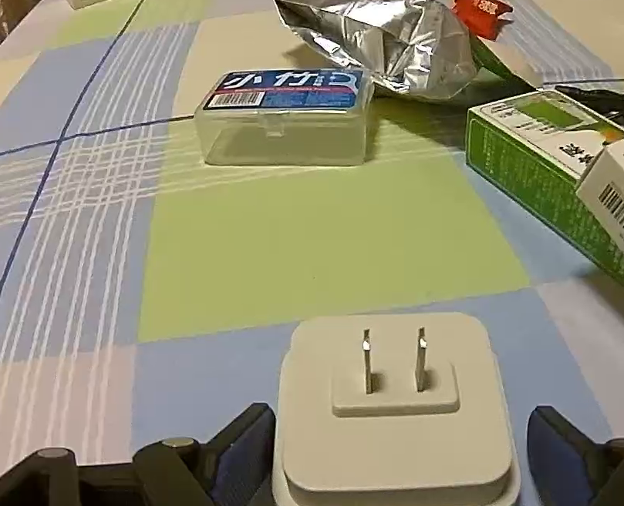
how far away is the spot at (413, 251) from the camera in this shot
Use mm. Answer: Around 221 millimeters.
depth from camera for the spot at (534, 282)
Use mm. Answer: 201 millimeters from the camera.
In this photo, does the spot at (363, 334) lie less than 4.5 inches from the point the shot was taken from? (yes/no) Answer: No.
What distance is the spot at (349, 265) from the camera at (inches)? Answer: I'd say 8.6 inches.
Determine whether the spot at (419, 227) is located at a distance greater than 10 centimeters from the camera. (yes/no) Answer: Yes.
